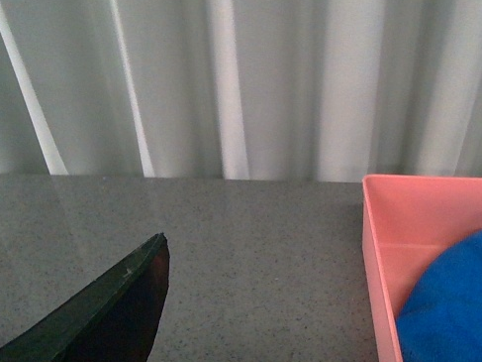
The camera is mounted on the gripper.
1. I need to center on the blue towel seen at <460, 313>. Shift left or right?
Measured against the claw, the blue towel seen at <460, 313> lies right.
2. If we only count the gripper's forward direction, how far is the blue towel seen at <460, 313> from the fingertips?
Projected onto the approach axis, the distance from the fingertips to the blue towel seen at <460, 313> comes to 17.2 centimetres.
